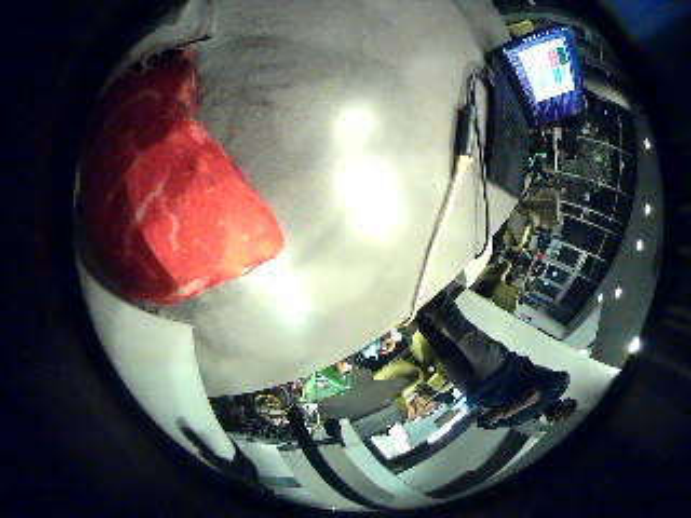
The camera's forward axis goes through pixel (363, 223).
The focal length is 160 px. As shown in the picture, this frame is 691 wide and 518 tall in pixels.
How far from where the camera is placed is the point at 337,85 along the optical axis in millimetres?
93

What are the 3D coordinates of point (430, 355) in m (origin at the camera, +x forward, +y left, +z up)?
(1.479, -0.771, -1.666)

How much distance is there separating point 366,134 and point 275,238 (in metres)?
0.094

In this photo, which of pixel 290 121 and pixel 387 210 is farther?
pixel 387 210

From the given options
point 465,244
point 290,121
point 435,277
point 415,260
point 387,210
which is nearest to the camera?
point 290,121

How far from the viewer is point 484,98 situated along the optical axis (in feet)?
0.607

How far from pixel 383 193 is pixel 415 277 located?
0.397ft

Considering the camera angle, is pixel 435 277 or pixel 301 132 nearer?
pixel 301 132

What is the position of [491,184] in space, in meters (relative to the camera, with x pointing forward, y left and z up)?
(0.251, -0.231, 0.059)

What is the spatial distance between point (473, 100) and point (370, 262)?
0.779ft

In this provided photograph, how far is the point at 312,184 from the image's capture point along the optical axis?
105mm

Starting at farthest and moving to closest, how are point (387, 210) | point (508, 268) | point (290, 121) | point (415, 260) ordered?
point (508, 268), point (415, 260), point (387, 210), point (290, 121)

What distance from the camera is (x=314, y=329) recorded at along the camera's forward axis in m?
0.135

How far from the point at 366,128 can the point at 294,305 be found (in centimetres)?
15.4

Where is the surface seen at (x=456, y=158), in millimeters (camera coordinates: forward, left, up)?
(174, -109, 70)

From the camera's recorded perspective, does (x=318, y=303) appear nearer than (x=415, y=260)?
Yes

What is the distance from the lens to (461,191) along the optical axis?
0.196m

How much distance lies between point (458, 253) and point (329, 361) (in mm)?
247

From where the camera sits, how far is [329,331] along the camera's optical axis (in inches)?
5.73

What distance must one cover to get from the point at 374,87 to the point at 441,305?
959 mm

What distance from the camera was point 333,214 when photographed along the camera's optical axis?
11.8 cm

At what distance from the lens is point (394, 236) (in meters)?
0.154

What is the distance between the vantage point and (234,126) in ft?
0.231
